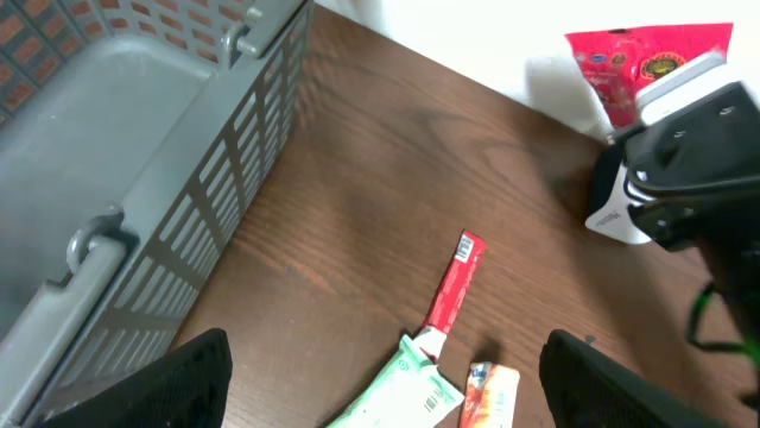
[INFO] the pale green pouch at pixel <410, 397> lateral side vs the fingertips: Right.
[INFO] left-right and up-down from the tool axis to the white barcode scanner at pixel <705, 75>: 16 centimeters to the right, 5 centimeters up.
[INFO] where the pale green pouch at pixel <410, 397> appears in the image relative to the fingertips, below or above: Below.
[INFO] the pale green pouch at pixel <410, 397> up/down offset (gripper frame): 25 centimeters down.
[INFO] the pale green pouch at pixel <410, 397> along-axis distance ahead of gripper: 18 centimeters.
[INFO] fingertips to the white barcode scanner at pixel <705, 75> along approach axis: 13 centimeters.
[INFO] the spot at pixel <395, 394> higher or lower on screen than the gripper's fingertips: Lower.
